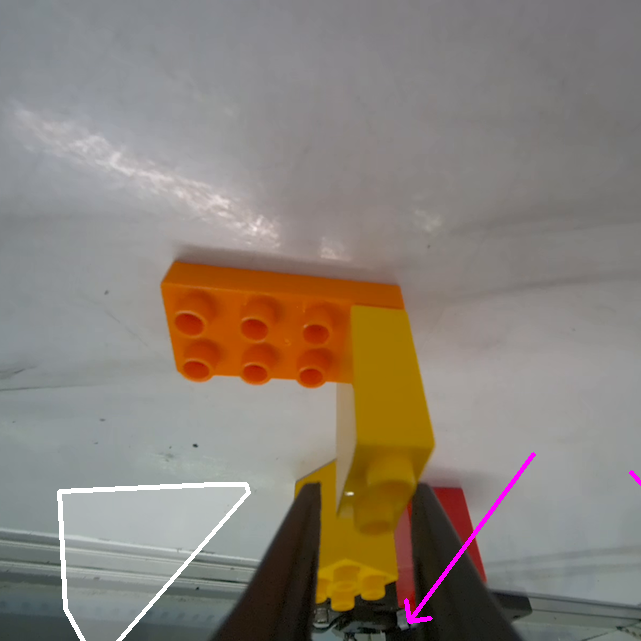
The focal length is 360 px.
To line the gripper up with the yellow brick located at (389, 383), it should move 0.005 metres to the right and 0.038 metres up.
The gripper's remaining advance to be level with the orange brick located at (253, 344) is 0.025 metres.
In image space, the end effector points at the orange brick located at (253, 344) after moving up.
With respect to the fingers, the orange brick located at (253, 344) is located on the left.
